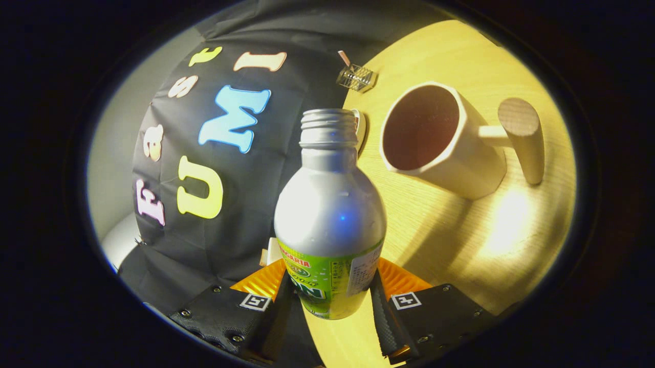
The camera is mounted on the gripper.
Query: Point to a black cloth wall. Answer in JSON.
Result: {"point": [225, 214]}
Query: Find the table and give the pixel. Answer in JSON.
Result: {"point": [460, 240]}
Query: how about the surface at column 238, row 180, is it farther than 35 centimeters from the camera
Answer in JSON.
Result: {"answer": true}
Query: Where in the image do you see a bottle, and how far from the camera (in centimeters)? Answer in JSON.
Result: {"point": [330, 214], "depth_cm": 7.3}
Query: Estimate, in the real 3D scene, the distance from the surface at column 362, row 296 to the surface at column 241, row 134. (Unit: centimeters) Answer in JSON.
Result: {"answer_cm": 79.8}
